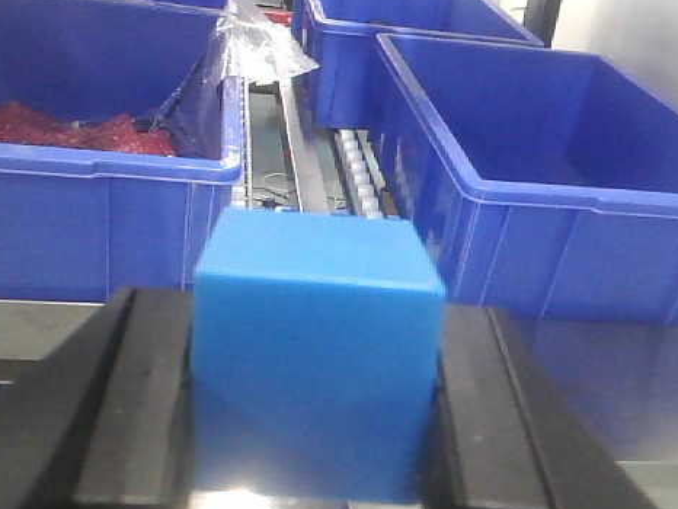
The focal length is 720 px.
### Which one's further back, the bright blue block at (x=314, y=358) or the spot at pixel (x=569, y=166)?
the spot at pixel (x=569, y=166)

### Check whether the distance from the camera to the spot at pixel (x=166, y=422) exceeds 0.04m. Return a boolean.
true

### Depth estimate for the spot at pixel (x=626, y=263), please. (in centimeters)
70.9cm

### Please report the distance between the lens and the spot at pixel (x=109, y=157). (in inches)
22.3in

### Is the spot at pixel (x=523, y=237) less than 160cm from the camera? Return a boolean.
true

